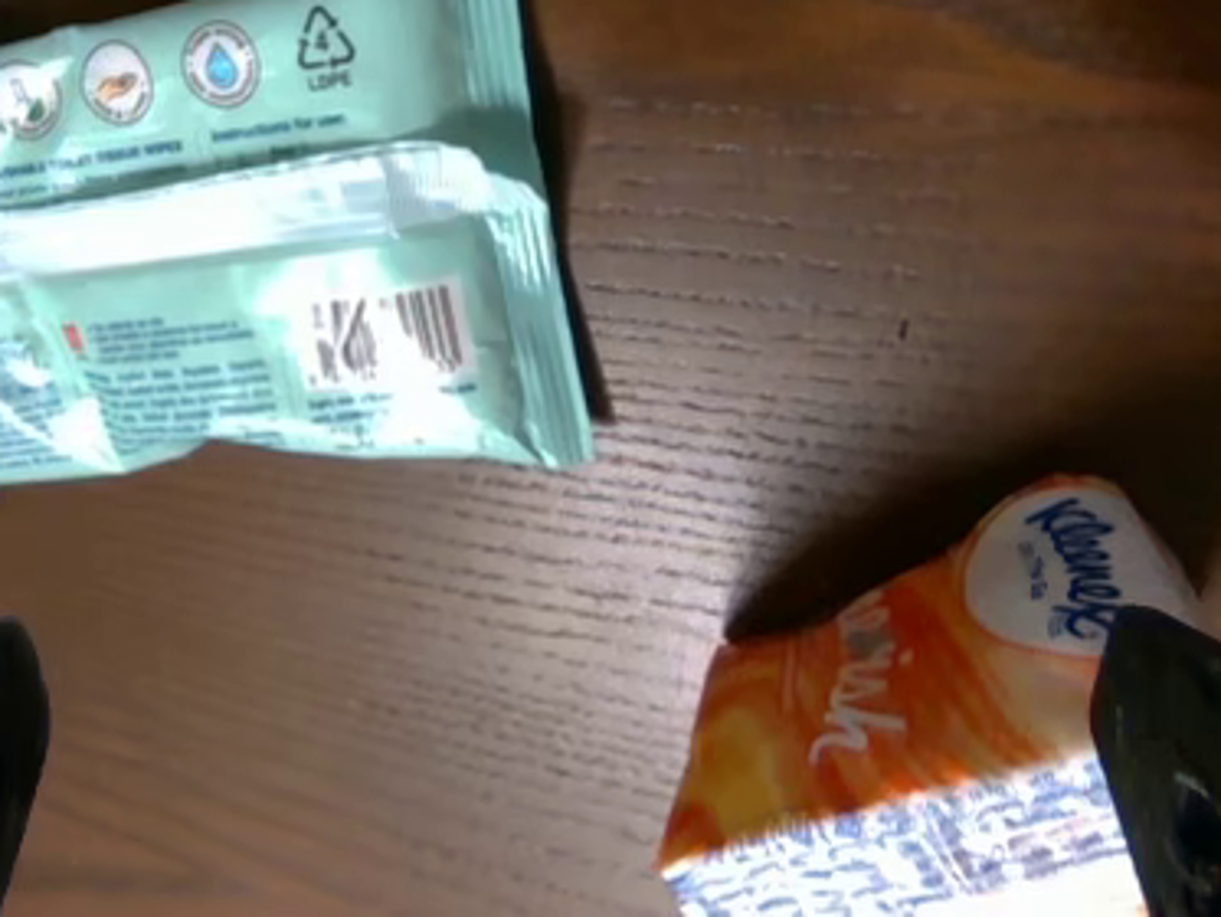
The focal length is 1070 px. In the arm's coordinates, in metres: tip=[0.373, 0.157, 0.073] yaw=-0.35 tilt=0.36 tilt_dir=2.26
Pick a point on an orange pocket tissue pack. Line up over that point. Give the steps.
Orange pocket tissue pack: at (892, 790)
Going straight down, the gripper lands at: (711, 417)
Gap right in the image ≈ 0.031 m
Gap up in the image ≈ -0.026 m
Image right, in the arm's axes = (cos(yaw), sin(yaw)) = (cos(-0.35), sin(-0.35)) = (0.939, -0.343)
Image up, in the arm's axes = (-sin(yaw), cos(yaw)) = (0.343, 0.939)
Move = gap right * image right + gap up * image up = 0.031 * (0.939, -0.343) + (-0.026) * (0.343, 0.939) = (0.020, -0.035) m
Target = tip + move = (0.373, 0.157) + (0.020, -0.035) = (0.393, 0.122) m
Distance to move = sqrt(0.020^2 + (-0.035)^2) = 0.040 m
Lined up before moving (within 0.02 m)? 0.040 >= 0.02, so no
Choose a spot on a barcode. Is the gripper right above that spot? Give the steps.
Barcode: at (387, 338)
Going straight down, the gripper lands at: (711, 417)
Gap right in the image ≈ -0.048 m
Gap up in the image ≈ 0.013 m
Image right, in the arm's axes = (cos(yaw), sin(yaw)) = (cos(-0.35), sin(-0.35)) = (0.939, -0.343)
Image up, in the arm's axes = (-sin(yaw), cos(yaw)) = (0.343, 0.939)
Move = gap right * image right + gap up * image up = -0.048 * (0.939, -0.343) + 0.013 * (0.343, 0.939) = (-0.041, 0.029) m
Target = tip + move = (0.373, 0.157) + (-0.041, 0.029) = (0.332, 0.186) m
Distance to move = sqrt((-0.041)^2 + 0.029^2) = 0.050 m
Lined up (within 0.02 m)? 0.050 >= 0.02, so no
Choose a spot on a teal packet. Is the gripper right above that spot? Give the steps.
Teal packet: at (309, 306)
Going straight down, the gripper lands at: (711, 417)
Gap right in the image ≈ -0.061 m
Gap up in the image ≈ 0.018 m
Image right, in the arm's axes = (cos(yaw), sin(yaw)) = (cos(-0.35), sin(-0.35)) = (0.939, -0.343)
Image up, in the arm's axes = (-sin(yaw), cos(yaw)) = (0.343, 0.939)
Move = gap right * image right + gap up * image up = -0.061 * (0.939, -0.343) + 0.018 * (0.343, 0.939) = (-0.051, 0.038) m
Target = tip + move = (0.373, 0.157) + (-0.051, 0.038) = (0.322, 0.195) m
Distance to move = sqrt((-0.051)^2 + 0.038^2) = 0.064 m
Lined up (within 0.02 m)? 0.064 >= 0.02, so no
